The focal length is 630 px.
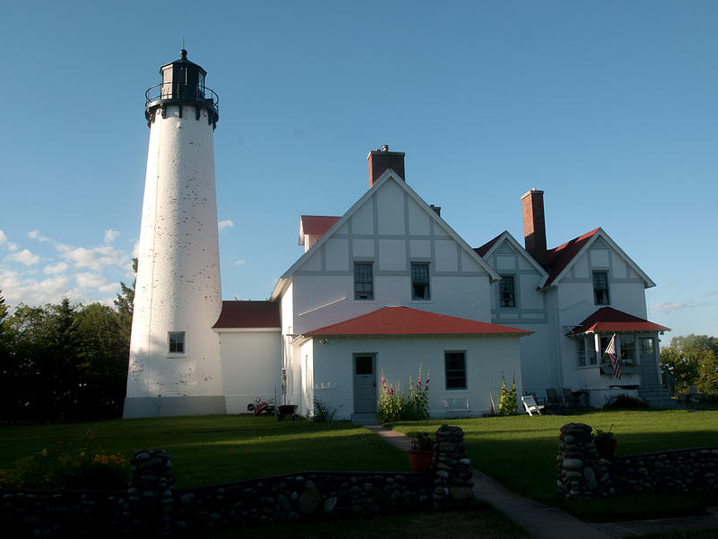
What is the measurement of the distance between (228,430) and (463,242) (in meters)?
12.1

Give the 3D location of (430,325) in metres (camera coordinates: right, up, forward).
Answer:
(2.54, -1.98, 22.36)

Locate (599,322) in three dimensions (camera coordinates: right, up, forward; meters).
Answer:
(10.16, -2.25, 26.56)

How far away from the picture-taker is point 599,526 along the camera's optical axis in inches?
319

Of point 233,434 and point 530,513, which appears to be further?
point 233,434

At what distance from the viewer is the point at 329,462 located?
11.5 meters

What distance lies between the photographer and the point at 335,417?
21.5 metres

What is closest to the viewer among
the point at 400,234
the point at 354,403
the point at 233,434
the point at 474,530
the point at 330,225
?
the point at 474,530

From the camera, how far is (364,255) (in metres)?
25.1

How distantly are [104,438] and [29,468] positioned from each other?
9211mm

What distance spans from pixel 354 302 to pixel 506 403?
6900 mm

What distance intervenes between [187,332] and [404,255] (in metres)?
10.6

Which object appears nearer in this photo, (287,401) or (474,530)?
(474,530)

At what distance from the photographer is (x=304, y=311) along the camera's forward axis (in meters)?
24.4

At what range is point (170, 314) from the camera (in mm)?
28373

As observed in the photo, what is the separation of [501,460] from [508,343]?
36.7 feet

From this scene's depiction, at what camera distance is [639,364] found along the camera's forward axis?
26.6m

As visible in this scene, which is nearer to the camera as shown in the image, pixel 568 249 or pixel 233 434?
pixel 233 434

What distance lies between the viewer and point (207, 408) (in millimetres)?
28396

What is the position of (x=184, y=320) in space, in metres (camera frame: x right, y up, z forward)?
(-7.84, -2.31, 28.51)

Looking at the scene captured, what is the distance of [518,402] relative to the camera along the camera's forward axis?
2290cm

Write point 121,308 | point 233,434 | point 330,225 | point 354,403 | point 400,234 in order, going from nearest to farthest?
point 233,434, point 354,403, point 400,234, point 330,225, point 121,308

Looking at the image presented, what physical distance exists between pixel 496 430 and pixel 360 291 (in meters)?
9.69
